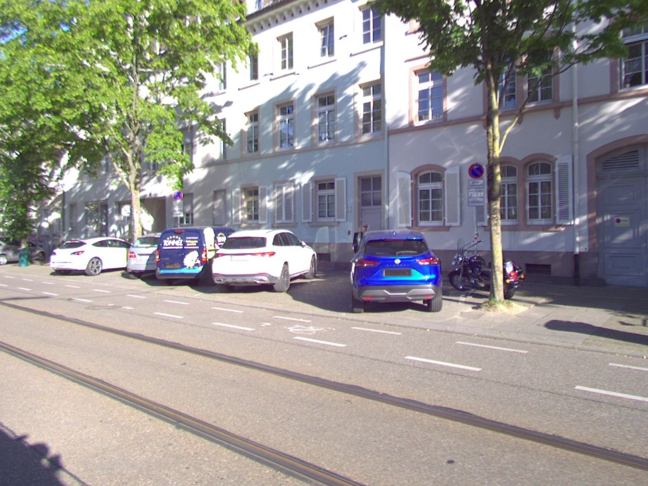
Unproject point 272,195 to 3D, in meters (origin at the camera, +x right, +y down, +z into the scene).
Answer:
(-2.16, -1.95, 20.58)

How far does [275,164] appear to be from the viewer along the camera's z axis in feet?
67.1

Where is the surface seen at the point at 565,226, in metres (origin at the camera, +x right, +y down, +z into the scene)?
(6.50, -0.44, 12.97)

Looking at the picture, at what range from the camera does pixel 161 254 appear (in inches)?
586

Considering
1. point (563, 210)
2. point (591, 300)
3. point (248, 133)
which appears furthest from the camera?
point (248, 133)

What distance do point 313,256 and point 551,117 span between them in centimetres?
810

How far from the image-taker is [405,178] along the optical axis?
16288mm

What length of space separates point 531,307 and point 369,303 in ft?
11.9

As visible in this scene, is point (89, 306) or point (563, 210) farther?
point (563, 210)

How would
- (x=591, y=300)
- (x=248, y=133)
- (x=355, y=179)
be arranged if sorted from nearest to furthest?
(x=591, y=300)
(x=355, y=179)
(x=248, y=133)

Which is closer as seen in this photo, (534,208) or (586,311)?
(586,311)

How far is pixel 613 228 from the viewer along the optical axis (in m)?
12.6

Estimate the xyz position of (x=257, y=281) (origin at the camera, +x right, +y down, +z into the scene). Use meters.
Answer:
(-1.67, 0.92, 12.33)

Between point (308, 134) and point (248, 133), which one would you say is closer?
point (308, 134)

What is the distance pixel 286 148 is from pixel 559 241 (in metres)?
11.3

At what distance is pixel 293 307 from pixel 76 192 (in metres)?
27.2

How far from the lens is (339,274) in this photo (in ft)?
59.7

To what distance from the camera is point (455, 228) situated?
15102 mm

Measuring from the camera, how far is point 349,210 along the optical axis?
17882 millimetres

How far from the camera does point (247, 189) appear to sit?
2160 centimetres

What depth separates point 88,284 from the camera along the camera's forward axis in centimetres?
1842

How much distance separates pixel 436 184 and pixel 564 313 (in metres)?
7.69

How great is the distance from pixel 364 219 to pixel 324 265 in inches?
97.7
